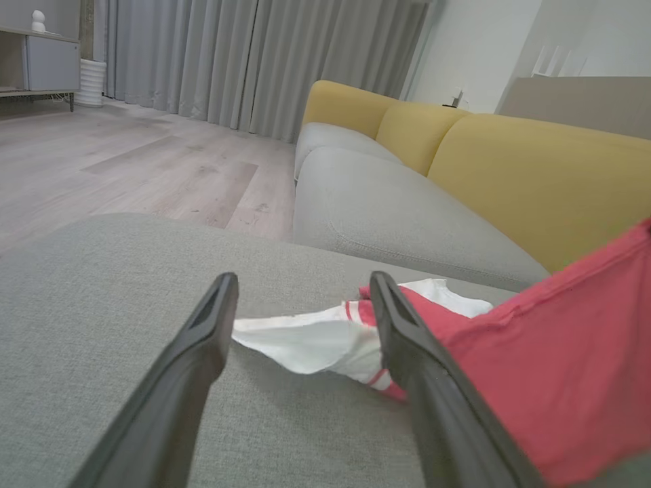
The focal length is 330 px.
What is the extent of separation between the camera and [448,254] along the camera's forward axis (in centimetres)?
69.3

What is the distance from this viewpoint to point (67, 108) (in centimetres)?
242.0

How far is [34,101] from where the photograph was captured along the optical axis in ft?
7.685

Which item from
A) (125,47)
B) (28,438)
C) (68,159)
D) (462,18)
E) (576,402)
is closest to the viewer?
(28,438)

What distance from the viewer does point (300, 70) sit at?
3381 millimetres

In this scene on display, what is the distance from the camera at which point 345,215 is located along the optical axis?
29.01 inches

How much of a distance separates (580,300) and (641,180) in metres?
0.665

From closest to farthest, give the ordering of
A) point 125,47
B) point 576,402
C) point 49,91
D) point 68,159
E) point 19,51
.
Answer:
point 576,402, point 68,159, point 19,51, point 49,91, point 125,47

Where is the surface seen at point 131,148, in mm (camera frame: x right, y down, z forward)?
(-1161, -573, 1923)

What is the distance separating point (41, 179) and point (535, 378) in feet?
5.541

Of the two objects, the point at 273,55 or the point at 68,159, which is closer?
the point at 68,159

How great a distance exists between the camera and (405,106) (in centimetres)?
237.8

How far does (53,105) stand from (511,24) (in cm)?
314.5

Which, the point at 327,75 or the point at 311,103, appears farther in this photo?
the point at 327,75

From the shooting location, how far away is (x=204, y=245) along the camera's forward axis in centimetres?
39.5

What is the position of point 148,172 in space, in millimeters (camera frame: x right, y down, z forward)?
(-902, -366, 1643)

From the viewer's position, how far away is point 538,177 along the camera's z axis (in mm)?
970

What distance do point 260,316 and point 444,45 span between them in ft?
9.982

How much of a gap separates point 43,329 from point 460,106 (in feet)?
7.964

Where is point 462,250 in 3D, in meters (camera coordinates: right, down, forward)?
(0.286, 0.014, 0.713)

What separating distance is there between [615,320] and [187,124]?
342.3 centimetres

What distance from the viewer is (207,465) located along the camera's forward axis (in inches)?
6.79
